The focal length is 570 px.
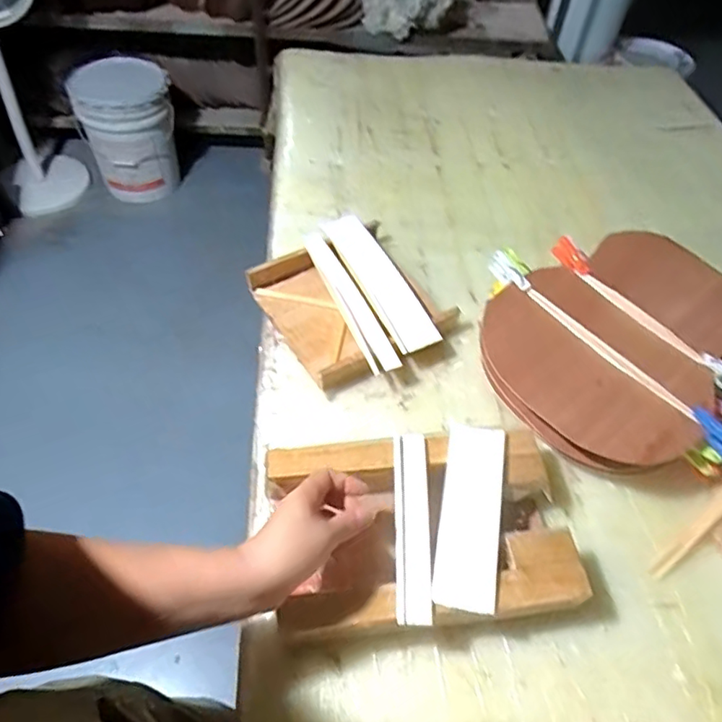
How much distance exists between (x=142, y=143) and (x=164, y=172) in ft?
0.438

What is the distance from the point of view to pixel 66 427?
5.841 feet

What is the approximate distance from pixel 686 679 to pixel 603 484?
187 millimetres

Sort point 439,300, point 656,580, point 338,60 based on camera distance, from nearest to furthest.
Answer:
point 656,580 < point 439,300 < point 338,60

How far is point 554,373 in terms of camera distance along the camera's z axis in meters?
0.608

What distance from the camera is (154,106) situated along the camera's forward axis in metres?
1.721

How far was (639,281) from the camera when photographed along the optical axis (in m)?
0.693

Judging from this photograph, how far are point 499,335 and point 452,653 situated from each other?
0.320 m

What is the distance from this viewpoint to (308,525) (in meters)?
0.431

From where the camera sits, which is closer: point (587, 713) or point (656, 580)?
point (587, 713)

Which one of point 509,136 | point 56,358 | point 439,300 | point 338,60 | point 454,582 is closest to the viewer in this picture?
point 454,582

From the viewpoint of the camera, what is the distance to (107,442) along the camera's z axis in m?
1.821

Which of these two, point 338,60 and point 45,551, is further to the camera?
point 338,60

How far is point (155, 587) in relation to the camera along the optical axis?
38.8 cm

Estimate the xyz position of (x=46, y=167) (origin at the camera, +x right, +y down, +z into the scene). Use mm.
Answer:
(-1172, -723, 2115)

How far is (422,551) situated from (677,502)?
0.968ft

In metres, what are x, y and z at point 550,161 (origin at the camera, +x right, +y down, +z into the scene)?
(0.324, -0.341, 0.970)

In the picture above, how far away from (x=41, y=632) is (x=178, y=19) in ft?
6.400

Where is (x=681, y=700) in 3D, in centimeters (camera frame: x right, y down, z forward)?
(28.2, 29.9, 50.0)

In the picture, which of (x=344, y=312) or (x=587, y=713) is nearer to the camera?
(x=587, y=713)

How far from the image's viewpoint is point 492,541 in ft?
1.674

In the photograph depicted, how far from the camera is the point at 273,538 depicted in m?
0.424

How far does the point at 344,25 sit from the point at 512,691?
6.066 feet
